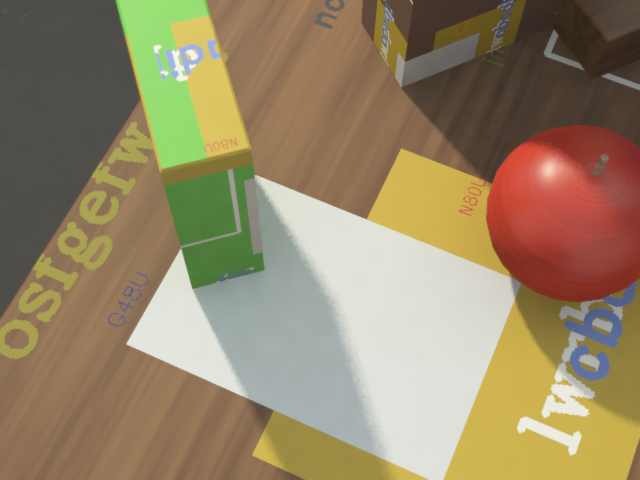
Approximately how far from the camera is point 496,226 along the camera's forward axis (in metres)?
0.347

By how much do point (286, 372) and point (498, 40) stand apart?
168 mm

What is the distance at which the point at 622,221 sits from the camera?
32.6 cm

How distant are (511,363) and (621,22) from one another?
0.478 ft

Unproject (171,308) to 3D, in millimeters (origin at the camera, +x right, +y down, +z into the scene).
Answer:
(-55, 26, 370)

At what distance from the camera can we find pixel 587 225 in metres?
0.325

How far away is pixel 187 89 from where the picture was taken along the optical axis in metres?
0.306

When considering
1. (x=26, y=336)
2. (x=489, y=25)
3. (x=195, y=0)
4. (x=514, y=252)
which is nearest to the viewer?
(x=195, y=0)

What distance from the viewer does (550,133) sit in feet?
1.138

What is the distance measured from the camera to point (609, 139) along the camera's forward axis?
340mm

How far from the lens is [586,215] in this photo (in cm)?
32.5

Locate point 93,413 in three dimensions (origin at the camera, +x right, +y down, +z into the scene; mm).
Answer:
(-80, 62, 352)

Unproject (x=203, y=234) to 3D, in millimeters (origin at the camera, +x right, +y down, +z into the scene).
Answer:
(-39, -2, 336)

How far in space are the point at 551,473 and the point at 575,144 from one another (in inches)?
4.47

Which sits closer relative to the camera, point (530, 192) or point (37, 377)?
point (530, 192)

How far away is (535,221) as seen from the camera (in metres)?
0.332

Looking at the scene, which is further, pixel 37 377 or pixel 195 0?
pixel 37 377

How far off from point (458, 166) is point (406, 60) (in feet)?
0.155

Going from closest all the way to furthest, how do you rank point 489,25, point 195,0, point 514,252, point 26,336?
point 195,0 → point 514,252 → point 26,336 → point 489,25

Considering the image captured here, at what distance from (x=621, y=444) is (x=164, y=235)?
0.185 m

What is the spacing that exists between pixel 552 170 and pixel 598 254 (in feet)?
0.104

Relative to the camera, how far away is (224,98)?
305 mm

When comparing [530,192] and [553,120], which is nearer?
[530,192]
